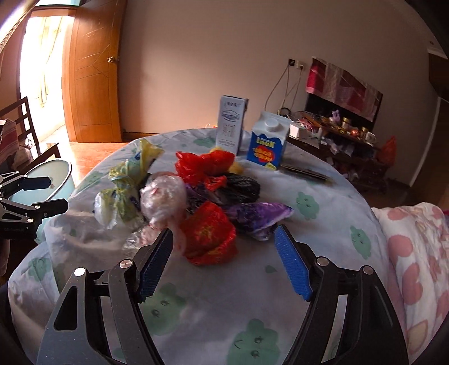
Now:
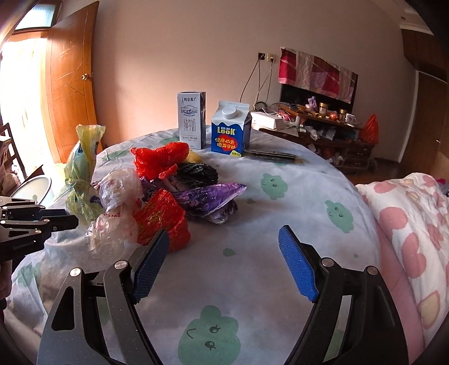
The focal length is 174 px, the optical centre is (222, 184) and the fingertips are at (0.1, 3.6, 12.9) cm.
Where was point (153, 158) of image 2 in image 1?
[199, 165]
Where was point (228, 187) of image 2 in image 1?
[275, 207]
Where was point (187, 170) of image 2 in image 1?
[231, 181]
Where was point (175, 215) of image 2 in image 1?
[225, 231]
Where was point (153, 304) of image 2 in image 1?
[203, 318]
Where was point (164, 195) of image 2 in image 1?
[213, 209]
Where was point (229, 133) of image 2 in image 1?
[268, 145]
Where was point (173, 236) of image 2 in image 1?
[222, 252]
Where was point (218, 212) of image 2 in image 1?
[263, 230]
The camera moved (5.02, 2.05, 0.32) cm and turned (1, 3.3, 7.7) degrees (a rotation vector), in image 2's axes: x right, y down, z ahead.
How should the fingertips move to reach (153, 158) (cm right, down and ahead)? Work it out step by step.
Match in image 1: (199, 165)
Lens distortion: too large to triangulate
Depth by eye ≈ 23.1 cm
Right of the camera ≈ -9.7 cm
Down from the camera ≈ -3.6 cm
Offset = (right, down, depth) − fingertips = (-9.7, -3.6, 23.1) − (0.1, 3.6, 12.9) = (-9.8, -7.2, 10.2) cm
Would closing now pinch that exact spot? no
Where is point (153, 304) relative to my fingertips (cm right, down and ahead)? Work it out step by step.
Match in image 1: (203, 318)
Lens distortion: too large to triangulate
Depth by eye ≈ 11.3 cm
Right of the camera ≈ -5.8 cm
Down from the camera ≈ 10.3 cm
Offset = (right, down, depth) − fingertips = (-5.8, 10.3, 11.3) − (0.1, 3.6, 12.9) = (-5.9, 6.7, -1.6) cm
Would closing now pinch that exact spot? no
